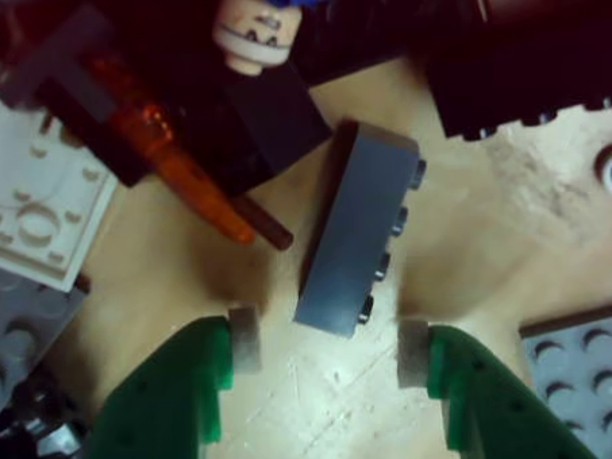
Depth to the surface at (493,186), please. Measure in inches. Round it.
5 in

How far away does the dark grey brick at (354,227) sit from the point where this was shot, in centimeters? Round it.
11 cm

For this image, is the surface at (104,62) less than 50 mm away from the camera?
no

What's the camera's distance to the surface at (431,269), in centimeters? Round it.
13 cm

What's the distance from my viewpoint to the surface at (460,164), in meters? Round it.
0.12 m

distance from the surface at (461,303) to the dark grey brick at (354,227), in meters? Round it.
0.04 m

